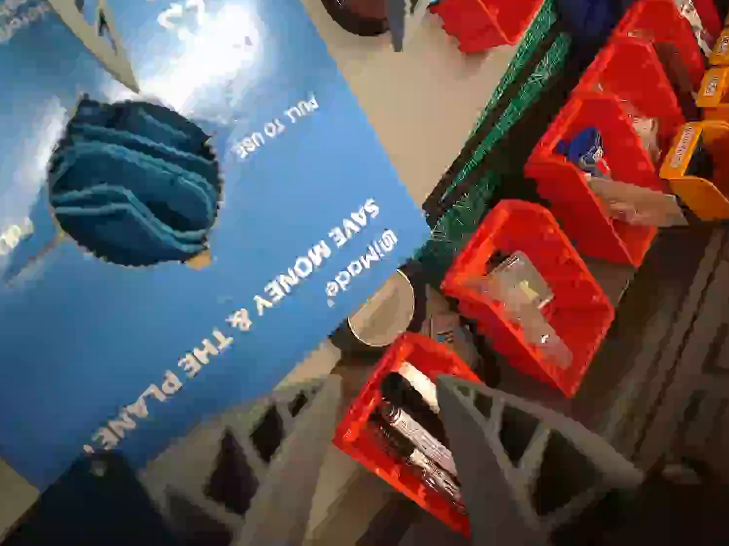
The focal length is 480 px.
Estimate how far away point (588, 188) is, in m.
0.43
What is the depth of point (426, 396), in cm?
37.9
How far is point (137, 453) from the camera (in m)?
0.16
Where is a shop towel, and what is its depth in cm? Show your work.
Location: (138, 185)
Endpoints: (125, 266), (143, 100)
Size in pixels = √((143 - 125)² + (266 - 100)²) = 167 px
Actual size ≈ 5.6 cm
Depth = focal length × actual size / size in pixels = 480 × 5.6 / 167 = 16.1 cm
